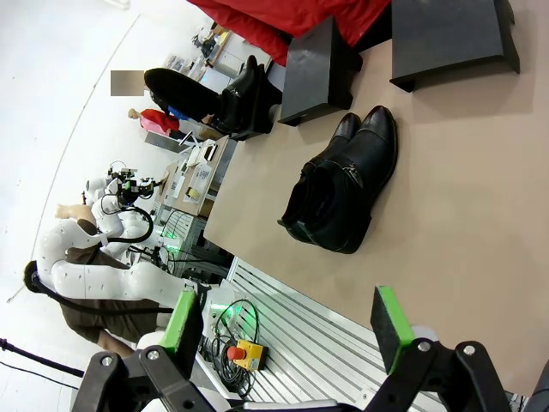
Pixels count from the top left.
Depth estimate for pixel 258,165, please.
~984 millimeters

Depth estimate for pixel 100,47, please.
~3606 millimeters

Depth estimate for pixel 479,233, please.
~316 millimeters

Depth estimate for pixel 369,287, please.
~439 millimeters

